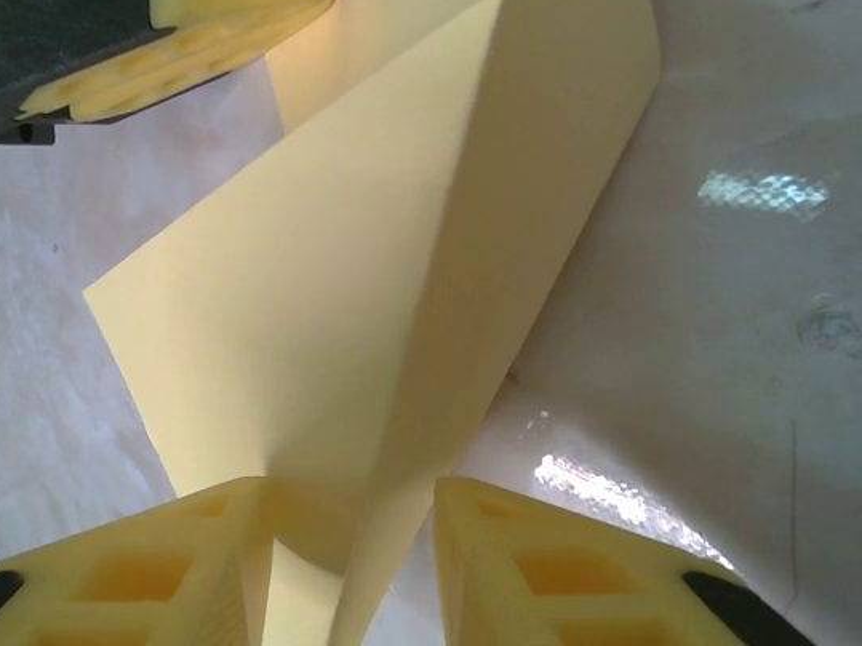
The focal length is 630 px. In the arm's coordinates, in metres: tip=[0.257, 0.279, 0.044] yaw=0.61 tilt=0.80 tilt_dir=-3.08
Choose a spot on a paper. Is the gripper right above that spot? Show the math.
Paper: pixel (315, 333)
Where the gripper would land: (355, 506)
Offset right in the picture ≈ -0.002 m
Offset up in the picture ≈ 0.027 m
Picture right, in the arm's axes = (cos(yaw), sin(yaw)) = (cos(0.61), sin(0.61)) = (0.820, 0.573)
Picture up, in the arm's axes = (-sin(yaw), cos(yaw)) = (-0.573, 0.820)
Move = offset right × picture right + offset up × picture up = -0.002 × (0.820, 0.573) + 0.027 × (-0.573, 0.820) = (-0.017, 0.021) m
Target = tip + move = (0.257, 0.279) + (-0.017, 0.021) = (0.240, 0.300) m
Distance to move = √((-0.017)² + 0.021²) = 0.027 m
Lined up (within 0.02 m)? 0.027 ≥ 0.02, so no
